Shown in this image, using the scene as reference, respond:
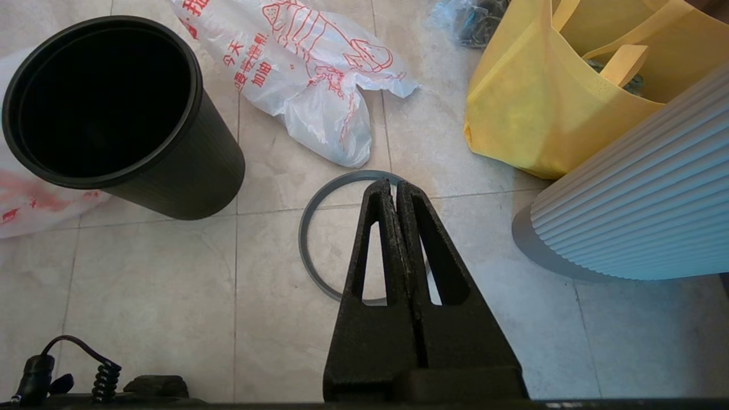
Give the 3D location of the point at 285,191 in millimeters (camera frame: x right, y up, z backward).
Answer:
(-156, 29, -717)

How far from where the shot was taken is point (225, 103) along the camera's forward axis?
76.7 centimetres

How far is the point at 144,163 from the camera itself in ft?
1.46

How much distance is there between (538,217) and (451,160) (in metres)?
0.21

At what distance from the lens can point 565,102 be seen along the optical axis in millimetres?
491

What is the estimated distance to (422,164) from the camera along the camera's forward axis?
28.94 inches

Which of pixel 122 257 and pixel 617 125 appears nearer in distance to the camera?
pixel 617 125

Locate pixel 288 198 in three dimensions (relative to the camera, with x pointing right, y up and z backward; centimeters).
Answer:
(-14.8, 1.5, -71.2)

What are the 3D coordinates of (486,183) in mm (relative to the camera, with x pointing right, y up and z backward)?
(241, 46, -729)

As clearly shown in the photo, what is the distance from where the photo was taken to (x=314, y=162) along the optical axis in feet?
2.40

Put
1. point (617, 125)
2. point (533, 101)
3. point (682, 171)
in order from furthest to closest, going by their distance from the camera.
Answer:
point (533, 101) > point (617, 125) > point (682, 171)

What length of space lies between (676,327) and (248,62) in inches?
35.98

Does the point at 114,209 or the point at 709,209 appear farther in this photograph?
the point at 114,209

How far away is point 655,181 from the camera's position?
1.228ft

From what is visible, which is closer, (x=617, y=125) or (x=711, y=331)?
(x=617, y=125)

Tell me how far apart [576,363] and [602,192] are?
0.38 m

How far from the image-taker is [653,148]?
0.36 meters

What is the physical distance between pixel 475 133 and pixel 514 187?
0.13m

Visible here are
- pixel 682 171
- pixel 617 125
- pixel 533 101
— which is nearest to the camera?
pixel 682 171

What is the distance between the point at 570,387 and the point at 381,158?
539 millimetres

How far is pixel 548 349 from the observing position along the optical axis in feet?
2.15

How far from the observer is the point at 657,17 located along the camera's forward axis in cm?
42.3

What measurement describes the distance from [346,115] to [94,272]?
54.8 cm
